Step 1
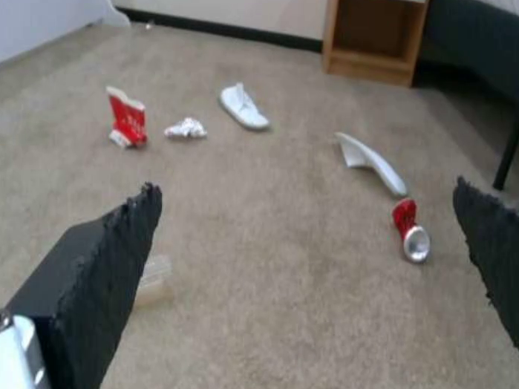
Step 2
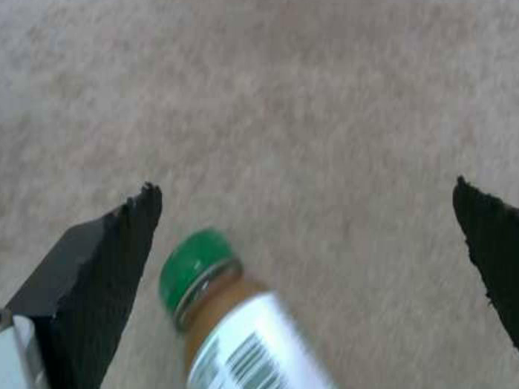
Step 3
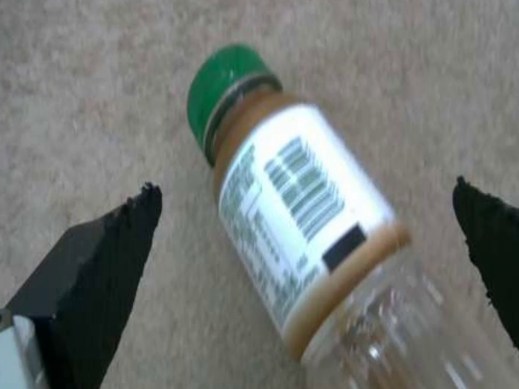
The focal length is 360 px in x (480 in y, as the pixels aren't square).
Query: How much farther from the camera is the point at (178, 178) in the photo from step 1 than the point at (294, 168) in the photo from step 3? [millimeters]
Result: 733 mm.
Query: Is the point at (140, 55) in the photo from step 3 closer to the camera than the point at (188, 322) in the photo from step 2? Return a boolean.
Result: False
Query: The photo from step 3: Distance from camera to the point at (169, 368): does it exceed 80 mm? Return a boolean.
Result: True
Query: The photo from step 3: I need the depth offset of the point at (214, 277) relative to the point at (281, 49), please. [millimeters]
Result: -41 mm.
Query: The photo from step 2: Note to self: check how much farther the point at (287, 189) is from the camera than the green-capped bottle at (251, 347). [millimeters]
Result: 87 mm.
